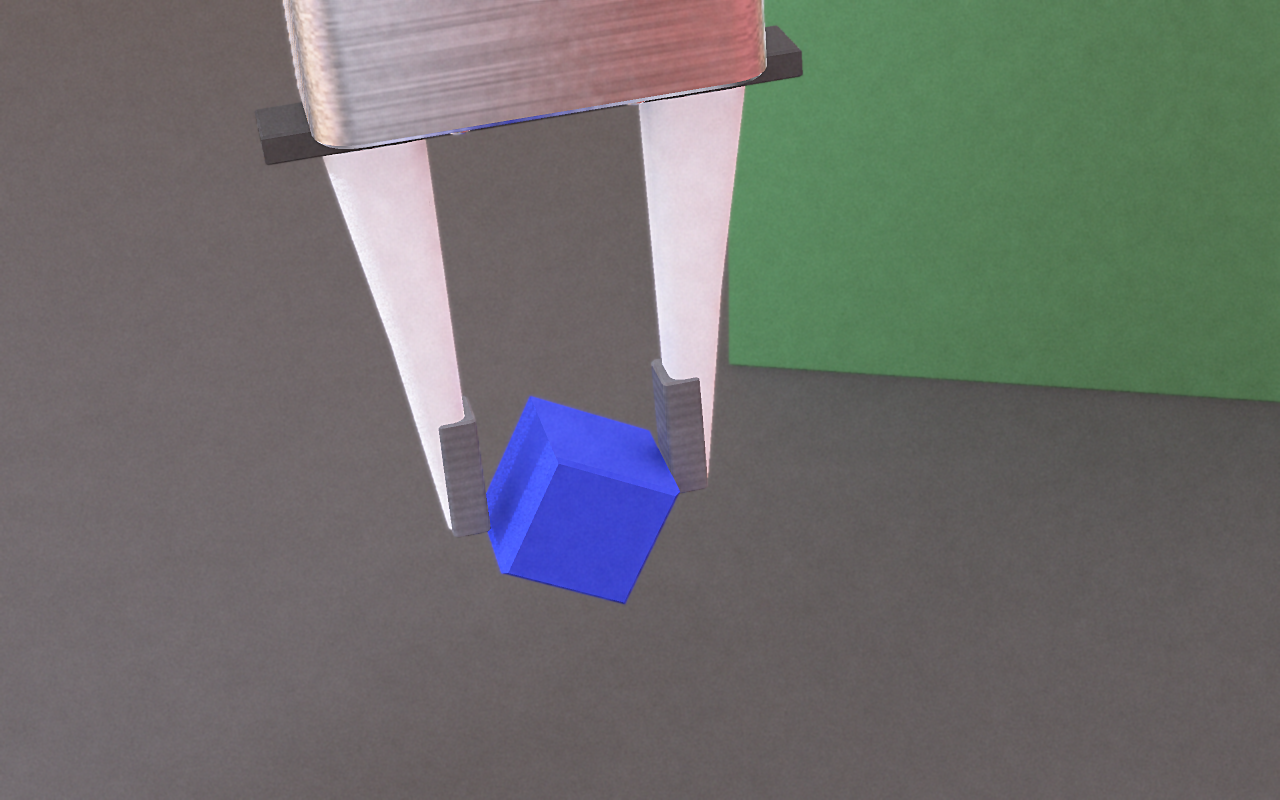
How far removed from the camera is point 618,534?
1.475 ft

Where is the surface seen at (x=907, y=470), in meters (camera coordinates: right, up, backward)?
(0.254, -0.067, -1.997)

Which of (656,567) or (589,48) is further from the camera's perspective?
(656,567)

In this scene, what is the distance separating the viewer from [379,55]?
0.380 m

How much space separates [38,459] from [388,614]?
0.441m

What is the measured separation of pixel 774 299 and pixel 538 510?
166.6 centimetres

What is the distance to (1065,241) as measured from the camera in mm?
2005

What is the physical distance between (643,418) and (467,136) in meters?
0.652

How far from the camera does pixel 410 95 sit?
15.15 inches

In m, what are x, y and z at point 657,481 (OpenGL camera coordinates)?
(0.004, -0.017, -0.449)

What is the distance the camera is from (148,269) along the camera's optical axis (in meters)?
2.347

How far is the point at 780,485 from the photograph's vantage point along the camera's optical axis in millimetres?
1983

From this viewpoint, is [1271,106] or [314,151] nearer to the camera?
[314,151]

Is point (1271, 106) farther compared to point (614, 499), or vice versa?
point (1271, 106)

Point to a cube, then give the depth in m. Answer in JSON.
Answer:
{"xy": [578, 501], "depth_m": 0.443}

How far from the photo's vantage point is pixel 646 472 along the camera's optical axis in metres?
0.451

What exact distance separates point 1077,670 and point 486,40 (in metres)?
1.460

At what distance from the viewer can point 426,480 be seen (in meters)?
2.006
